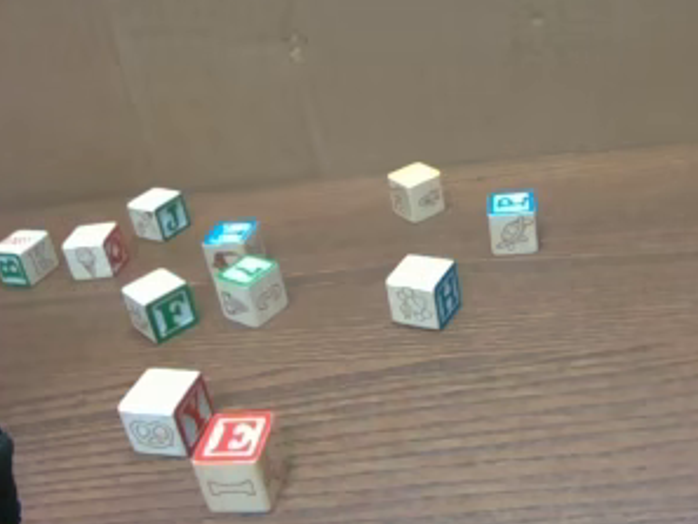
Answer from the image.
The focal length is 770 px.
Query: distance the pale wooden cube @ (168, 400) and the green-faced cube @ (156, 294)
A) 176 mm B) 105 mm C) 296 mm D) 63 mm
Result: B
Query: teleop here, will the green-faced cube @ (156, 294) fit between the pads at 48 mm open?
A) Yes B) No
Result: A
